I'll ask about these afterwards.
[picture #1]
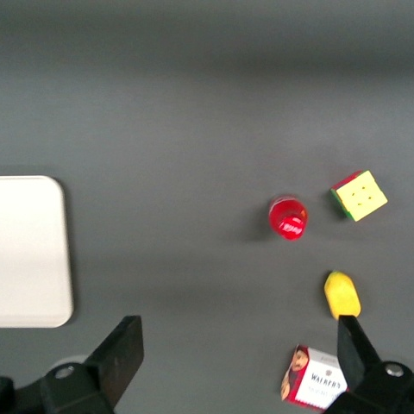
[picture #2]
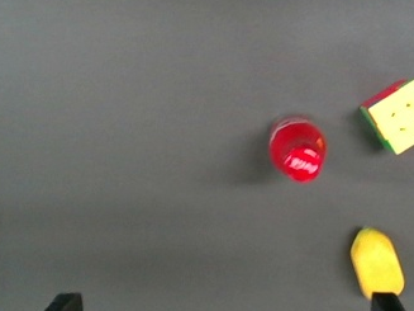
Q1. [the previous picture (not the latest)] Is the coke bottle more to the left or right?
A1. Right

